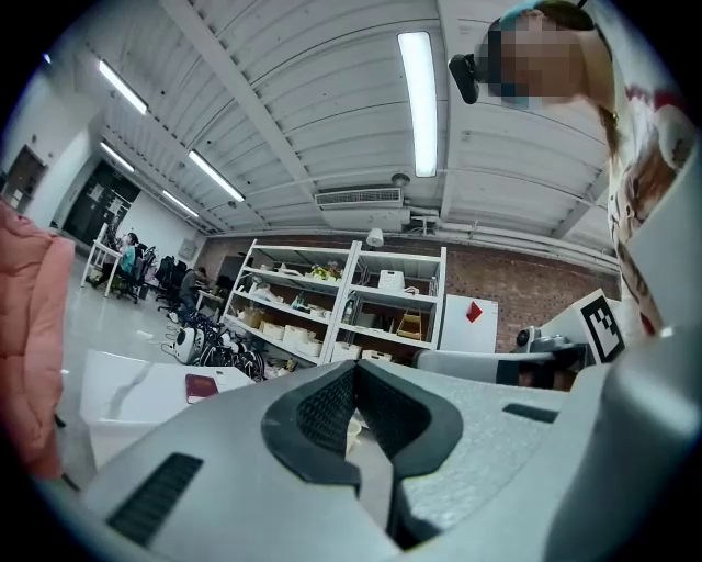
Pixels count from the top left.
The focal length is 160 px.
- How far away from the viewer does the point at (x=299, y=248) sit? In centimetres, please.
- 229.4 centimetres
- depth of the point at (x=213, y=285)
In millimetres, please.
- 3309 millimetres
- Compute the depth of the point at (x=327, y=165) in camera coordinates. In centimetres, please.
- 198.3 centimetres
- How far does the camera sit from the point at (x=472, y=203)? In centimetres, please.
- 187.9 centimetres
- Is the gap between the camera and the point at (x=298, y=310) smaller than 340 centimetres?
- yes
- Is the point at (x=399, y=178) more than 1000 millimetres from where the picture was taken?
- yes
